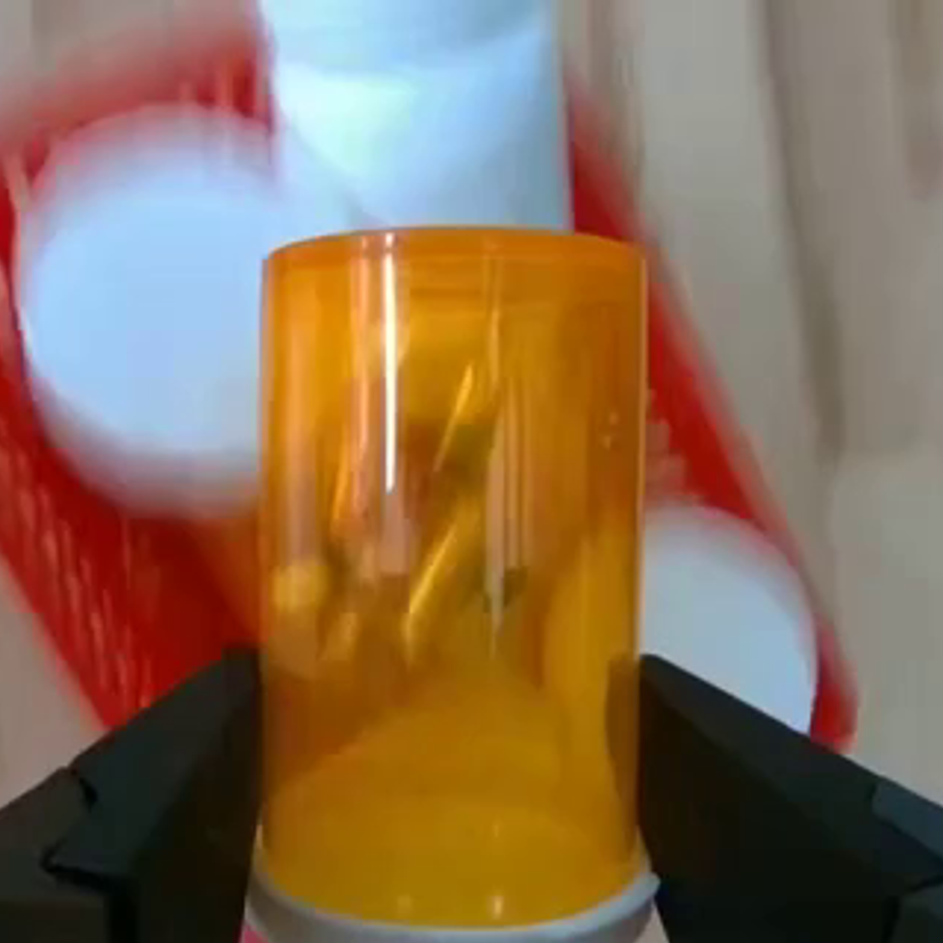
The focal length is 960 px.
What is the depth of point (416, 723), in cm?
8.5
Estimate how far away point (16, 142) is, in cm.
18.8
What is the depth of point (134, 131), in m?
0.194
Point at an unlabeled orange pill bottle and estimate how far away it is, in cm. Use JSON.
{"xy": [449, 561], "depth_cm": 8.5}
